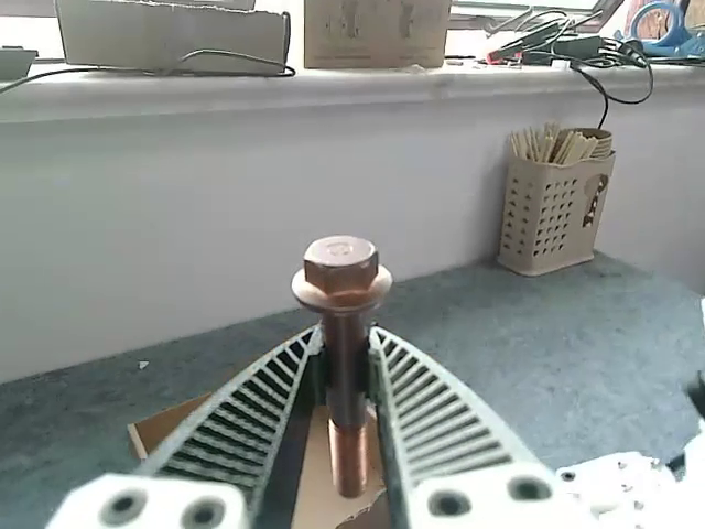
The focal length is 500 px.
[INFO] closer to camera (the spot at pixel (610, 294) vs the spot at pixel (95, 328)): spot at pixel (95, 328)
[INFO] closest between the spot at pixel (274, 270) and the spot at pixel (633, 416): spot at pixel (633, 416)
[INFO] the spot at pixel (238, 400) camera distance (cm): 10.1
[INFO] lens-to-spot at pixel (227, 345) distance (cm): 51.8
